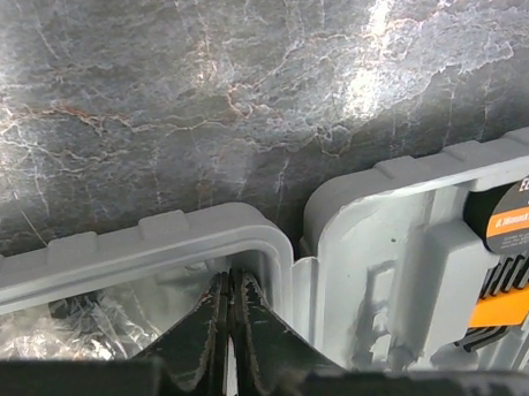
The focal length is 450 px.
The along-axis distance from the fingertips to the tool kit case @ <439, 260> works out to 20 mm.
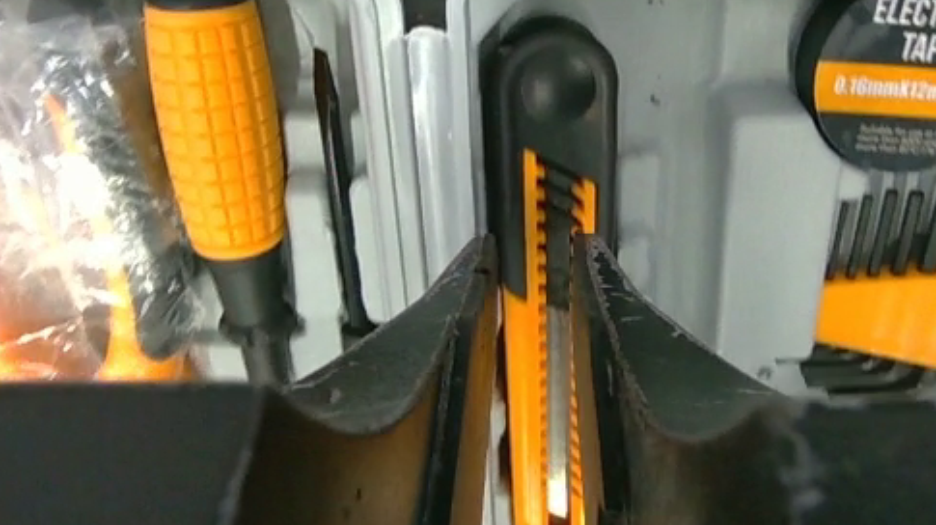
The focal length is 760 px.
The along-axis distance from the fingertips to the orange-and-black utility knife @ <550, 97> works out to 21 mm.
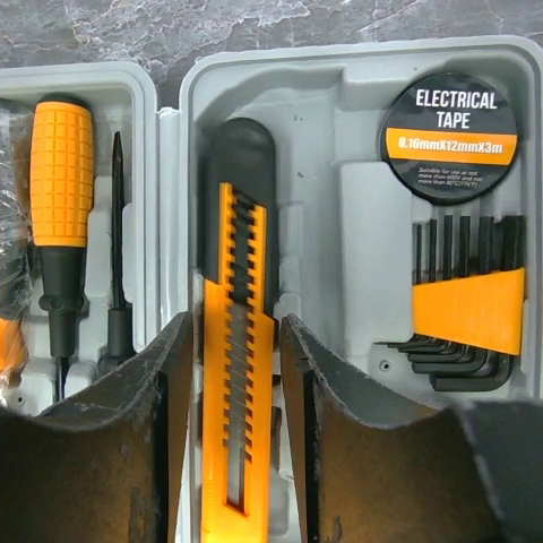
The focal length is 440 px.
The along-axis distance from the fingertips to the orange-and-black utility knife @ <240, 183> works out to 39 mm.
